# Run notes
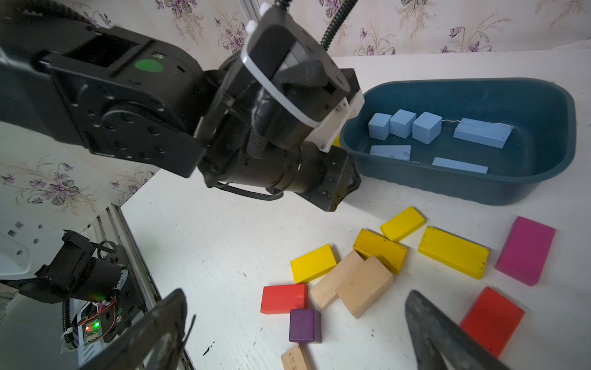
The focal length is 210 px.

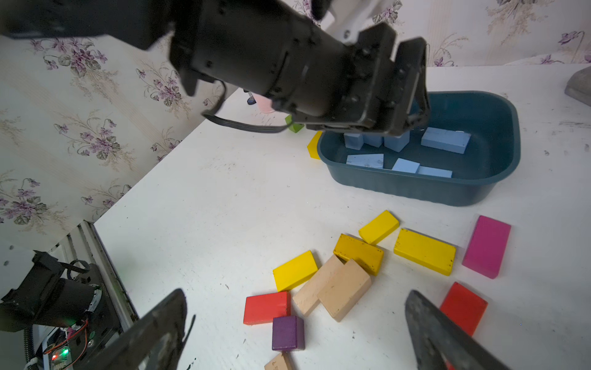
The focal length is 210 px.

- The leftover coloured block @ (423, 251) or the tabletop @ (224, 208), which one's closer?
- the leftover coloured block
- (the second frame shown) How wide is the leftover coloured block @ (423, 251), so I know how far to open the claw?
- 0.034 m
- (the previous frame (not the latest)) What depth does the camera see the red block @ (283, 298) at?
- 0.268 m
